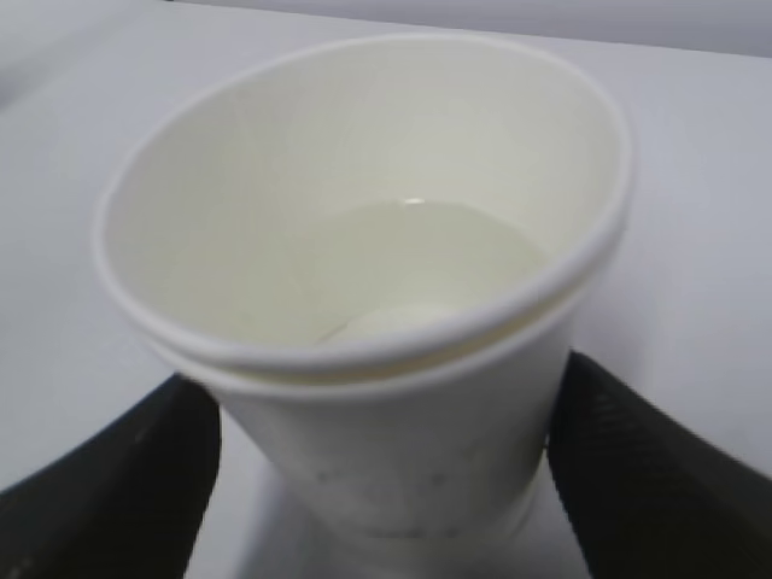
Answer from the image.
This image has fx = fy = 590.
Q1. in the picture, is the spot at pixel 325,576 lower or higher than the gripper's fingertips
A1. lower

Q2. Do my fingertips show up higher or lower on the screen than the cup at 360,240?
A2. lower

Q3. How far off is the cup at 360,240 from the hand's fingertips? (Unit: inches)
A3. 1.5

